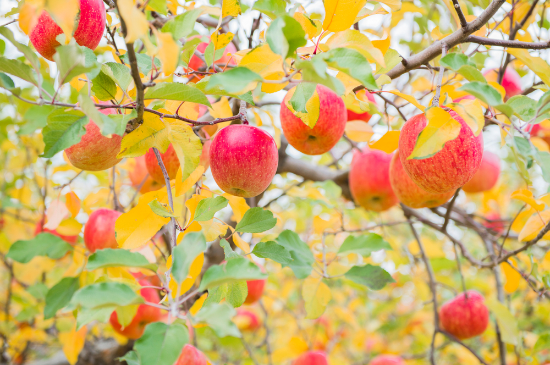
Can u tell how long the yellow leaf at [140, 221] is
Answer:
0.087 m
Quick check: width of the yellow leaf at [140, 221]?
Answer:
0.040 m
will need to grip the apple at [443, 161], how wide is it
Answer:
0.096 m
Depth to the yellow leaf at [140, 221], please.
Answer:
0.514 m
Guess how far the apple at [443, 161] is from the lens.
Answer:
0.515 m
